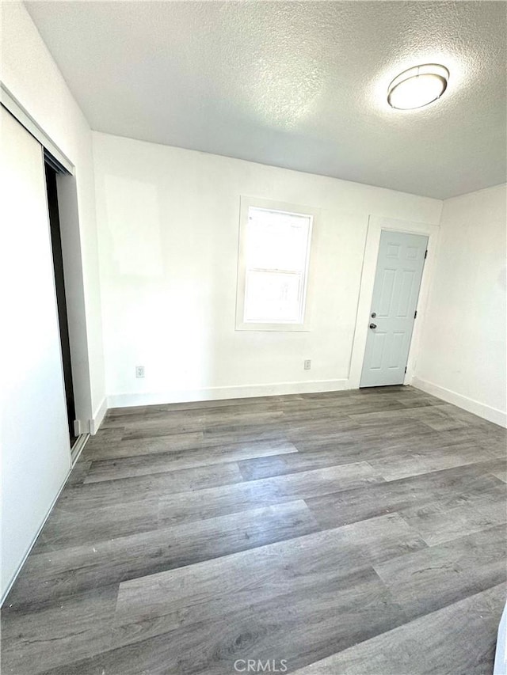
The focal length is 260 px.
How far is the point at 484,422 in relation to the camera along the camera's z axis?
2.92m

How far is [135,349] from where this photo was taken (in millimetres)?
2738

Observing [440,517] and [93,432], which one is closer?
[440,517]

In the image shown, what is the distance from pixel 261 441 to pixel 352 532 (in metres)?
0.98

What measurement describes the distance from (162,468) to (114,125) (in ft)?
9.14

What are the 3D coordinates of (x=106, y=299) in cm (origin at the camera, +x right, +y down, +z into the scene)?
(-145, -37, 257)

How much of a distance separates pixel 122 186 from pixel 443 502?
3.61 meters

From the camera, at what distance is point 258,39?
1.32 metres

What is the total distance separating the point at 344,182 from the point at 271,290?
1.51 meters

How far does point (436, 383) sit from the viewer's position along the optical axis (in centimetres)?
360

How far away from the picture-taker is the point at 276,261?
3.05 meters

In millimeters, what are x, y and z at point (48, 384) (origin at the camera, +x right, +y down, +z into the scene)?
(-1210, 281, 1541)

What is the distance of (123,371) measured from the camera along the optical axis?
2.75m

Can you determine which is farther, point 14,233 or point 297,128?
point 297,128

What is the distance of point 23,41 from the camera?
48.6 inches

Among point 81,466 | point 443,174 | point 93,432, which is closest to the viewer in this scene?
point 81,466

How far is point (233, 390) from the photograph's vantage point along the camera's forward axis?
123 inches

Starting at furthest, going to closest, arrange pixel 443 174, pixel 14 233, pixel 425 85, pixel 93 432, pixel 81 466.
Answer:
1. pixel 443 174
2. pixel 93 432
3. pixel 81 466
4. pixel 425 85
5. pixel 14 233

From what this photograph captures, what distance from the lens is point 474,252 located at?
3158 millimetres

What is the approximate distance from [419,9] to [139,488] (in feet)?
9.58

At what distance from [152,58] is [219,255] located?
149 cm

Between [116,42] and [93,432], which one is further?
[93,432]

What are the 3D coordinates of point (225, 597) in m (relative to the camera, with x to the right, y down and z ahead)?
(-0.13, 1.16, 1.16)
